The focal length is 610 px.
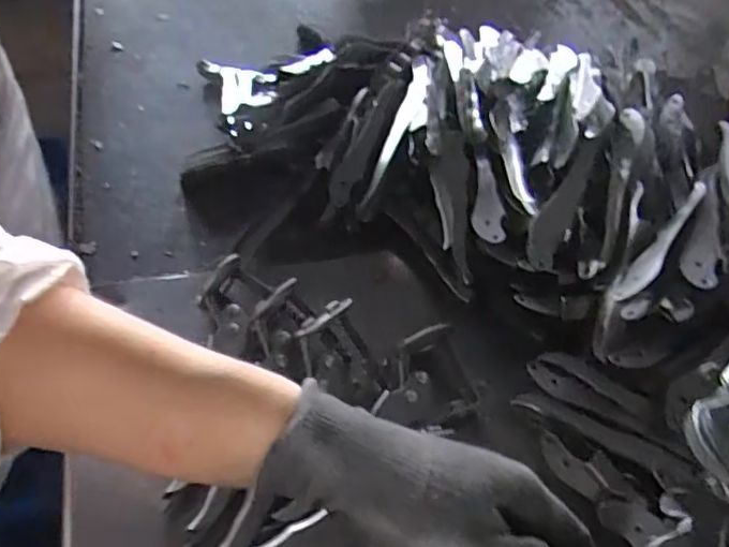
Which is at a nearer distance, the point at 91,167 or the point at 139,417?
the point at 139,417

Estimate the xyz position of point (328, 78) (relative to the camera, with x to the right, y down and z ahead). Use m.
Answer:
(-0.034, -0.184, 0.574)

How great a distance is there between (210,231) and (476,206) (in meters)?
0.22

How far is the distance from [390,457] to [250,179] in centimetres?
34.7

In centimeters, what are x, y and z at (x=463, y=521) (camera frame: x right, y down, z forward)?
(3.8, 9.5, 23.6)

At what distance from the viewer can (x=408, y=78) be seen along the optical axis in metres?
0.54

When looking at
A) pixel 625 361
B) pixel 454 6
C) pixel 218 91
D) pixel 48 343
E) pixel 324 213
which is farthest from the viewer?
pixel 454 6

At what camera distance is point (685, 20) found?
0.81 m

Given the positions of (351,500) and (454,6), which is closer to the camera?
(351,500)

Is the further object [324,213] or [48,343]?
[324,213]

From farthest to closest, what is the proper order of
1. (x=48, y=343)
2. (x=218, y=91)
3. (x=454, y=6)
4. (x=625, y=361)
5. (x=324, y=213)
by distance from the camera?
(x=454, y=6) → (x=218, y=91) → (x=324, y=213) → (x=625, y=361) → (x=48, y=343)

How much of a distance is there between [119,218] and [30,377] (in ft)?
0.99

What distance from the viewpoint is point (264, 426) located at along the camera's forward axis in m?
0.25

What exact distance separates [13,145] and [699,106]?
979 millimetres

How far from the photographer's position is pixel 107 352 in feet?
0.81

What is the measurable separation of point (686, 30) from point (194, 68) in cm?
62.2

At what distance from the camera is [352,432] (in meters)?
0.25

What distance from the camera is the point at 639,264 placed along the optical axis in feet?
1.35

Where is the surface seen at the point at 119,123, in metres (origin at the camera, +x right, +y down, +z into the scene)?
(-0.248, -0.151, 0.601)

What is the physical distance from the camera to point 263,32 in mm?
757

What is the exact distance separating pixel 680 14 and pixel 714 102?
0.43 meters

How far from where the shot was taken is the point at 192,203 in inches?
20.59

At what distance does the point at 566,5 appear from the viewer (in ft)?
2.61
